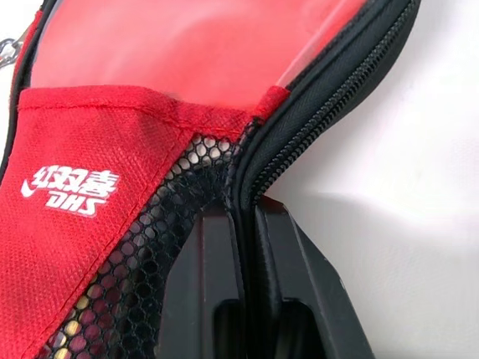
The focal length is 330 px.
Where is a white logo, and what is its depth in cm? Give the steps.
Position in the image: (78, 189)
Endpoints: (63, 210), (73, 168)
Apparent size = √((73 − 63)² + (210 − 168)²) = 43 px
Actual size ≈ 1.4 cm
Distance = focal length × actual size ÷ apparent size = 330 × 1.4 ÷ 43 = 10.7 cm
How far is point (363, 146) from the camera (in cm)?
10.6
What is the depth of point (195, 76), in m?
0.111
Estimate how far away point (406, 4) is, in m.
0.089
